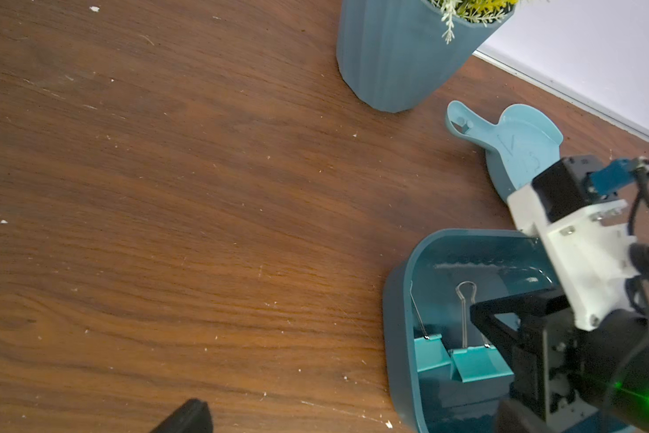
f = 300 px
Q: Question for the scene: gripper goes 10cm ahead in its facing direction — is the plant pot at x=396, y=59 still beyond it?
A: yes
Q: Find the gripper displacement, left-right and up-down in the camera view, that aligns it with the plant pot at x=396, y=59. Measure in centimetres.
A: 4.1cm to the right, then 9.6cm up
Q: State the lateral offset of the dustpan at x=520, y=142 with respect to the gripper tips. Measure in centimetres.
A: 22.1cm to the right
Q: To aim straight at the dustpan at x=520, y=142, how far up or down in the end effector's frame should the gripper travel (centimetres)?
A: 1.1cm up
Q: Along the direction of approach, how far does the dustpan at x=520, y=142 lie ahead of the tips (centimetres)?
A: 32.5cm
